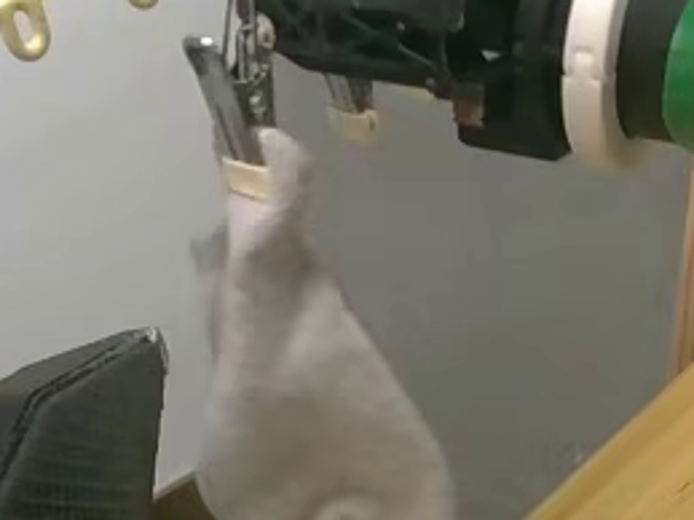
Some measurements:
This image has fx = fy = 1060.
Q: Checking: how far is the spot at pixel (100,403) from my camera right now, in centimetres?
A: Approximately 9.3 cm.
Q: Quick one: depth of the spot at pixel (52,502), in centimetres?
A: Looks like 7.9 cm.
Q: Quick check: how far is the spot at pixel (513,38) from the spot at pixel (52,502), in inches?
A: Around 7.7 in, point to point.
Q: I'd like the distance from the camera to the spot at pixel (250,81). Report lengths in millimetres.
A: Around 264 mm.
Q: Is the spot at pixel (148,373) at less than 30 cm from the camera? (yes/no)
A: Yes.
